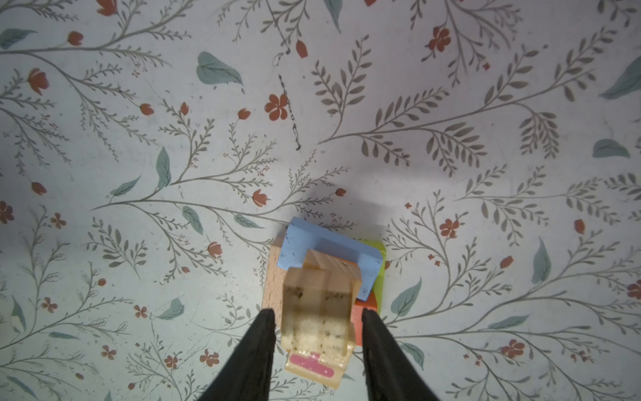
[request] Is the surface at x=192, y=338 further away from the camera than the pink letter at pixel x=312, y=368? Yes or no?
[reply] yes
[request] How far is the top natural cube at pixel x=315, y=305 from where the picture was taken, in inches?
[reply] Approximately 3.7 inches.
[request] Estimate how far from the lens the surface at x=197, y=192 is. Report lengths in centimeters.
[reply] 16.6 centimeters, roughly.
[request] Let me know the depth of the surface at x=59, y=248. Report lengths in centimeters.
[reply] It's roughly 18.2 centimeters from the lens.
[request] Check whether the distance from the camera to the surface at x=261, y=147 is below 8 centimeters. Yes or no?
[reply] no
